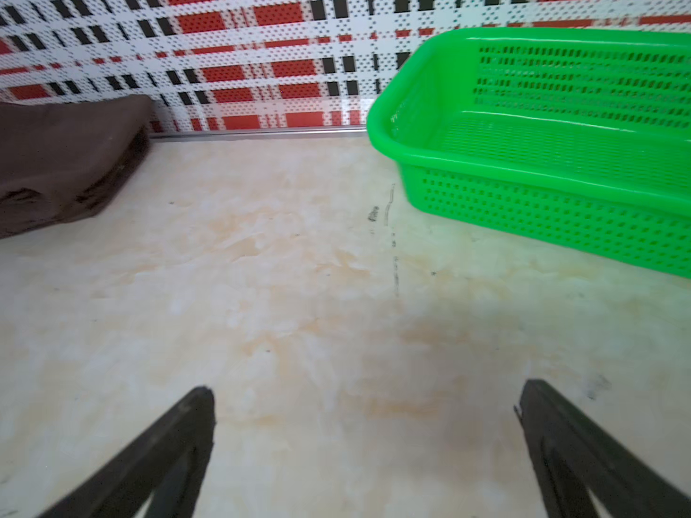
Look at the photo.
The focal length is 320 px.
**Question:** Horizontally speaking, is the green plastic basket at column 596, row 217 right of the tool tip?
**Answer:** yes

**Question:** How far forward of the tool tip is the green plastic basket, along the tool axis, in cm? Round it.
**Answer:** 16 centimetres

